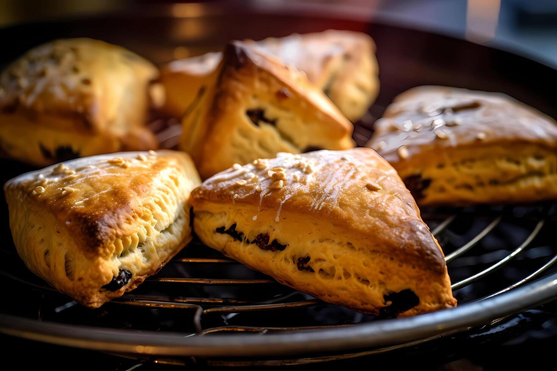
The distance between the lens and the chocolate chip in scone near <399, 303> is 19.3 cm.
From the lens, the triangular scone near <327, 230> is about 20.0 cm away.
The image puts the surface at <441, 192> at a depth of 25.2 cm.
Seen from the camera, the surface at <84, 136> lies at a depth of 26.8 cm.
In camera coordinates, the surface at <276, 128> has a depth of 26.2 cm.
